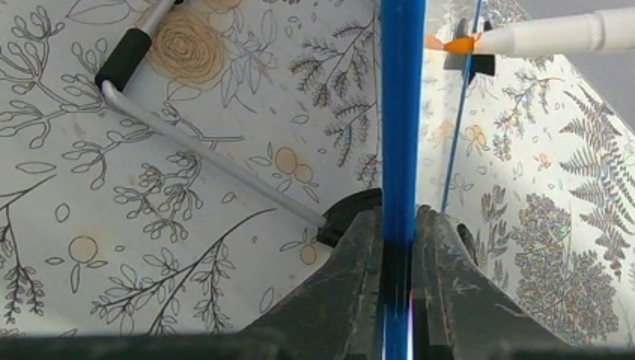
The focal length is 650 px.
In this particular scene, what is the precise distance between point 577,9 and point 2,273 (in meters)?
0.48

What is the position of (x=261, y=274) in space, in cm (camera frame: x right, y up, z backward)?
(-2.1, -3.7, -26.2)

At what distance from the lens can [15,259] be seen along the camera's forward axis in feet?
0.70

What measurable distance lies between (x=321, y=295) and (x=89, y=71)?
185 mm

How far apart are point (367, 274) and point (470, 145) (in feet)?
0.94

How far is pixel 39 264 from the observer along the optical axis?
218mm

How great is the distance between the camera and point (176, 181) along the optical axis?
0.26 m

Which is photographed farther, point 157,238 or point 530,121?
point 530,121

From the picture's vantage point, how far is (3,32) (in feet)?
0.78

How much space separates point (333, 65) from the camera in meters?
0.32

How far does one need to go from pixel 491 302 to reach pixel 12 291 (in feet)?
0.55

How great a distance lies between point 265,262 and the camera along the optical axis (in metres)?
0.27

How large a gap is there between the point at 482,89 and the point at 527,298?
5.26 inches

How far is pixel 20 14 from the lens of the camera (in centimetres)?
24.2

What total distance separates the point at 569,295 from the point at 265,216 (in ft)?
0.69

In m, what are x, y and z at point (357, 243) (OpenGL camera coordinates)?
(0.008, -0.011, -0.119)

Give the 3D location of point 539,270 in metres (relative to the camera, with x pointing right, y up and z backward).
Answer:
(0.132, -0.054, -0.371)

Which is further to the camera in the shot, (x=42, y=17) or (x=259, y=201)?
(x=259, y=201)

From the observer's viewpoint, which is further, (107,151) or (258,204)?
(258,204)

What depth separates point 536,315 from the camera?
0.35 metres

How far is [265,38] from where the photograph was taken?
304 millimetres

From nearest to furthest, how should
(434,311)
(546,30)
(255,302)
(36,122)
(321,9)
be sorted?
(434,311) < (546,30) < (36,122) < (255,302) < (321,9)

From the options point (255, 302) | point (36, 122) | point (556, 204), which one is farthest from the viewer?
point (556, 204)
